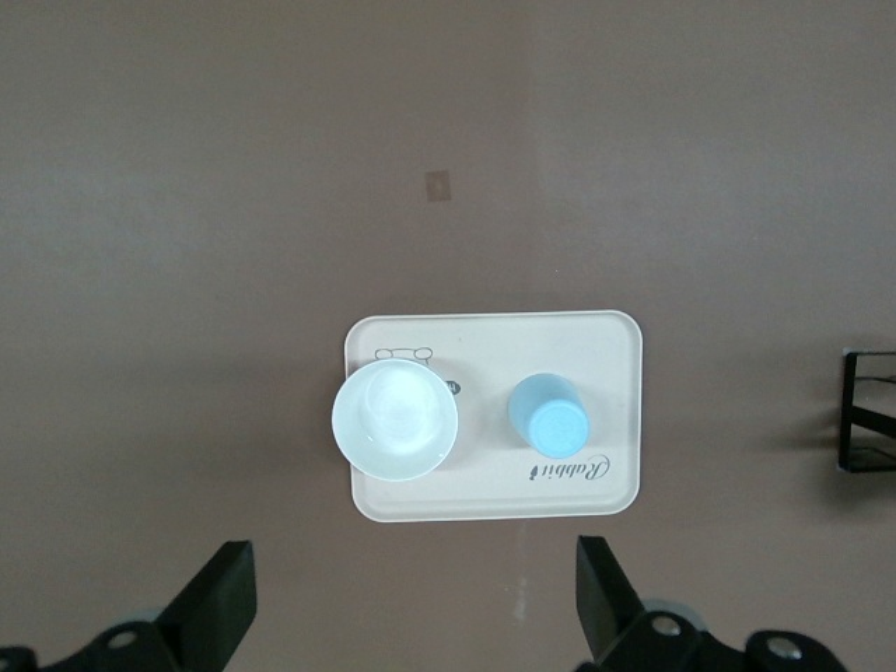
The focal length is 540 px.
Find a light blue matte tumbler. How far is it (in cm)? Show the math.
Location: (549, 419)
Endpoints: (518, 431), (580, 401)
Apparent size = sqrt((580 - 518)^2 + (431 - 401)^2) = 69 px
Actual size ≈ 6.4 cm
Depth = focal length * actual size / apparent size = 540 * 6.4 / 69 = 50.1 cm
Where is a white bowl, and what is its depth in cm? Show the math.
Location: (394, 409)
Endpoints: (332, 420), (457, 420)
Apparent size = 457 - 332 = 125 px
Actual size ≈ 11.9 cm
Depth = focal length * actual size / apparent size = 540 * 11.9 / 125 = 51.4 cm
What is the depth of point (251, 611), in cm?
14.8
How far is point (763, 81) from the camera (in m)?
0.535
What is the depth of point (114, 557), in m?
0.587
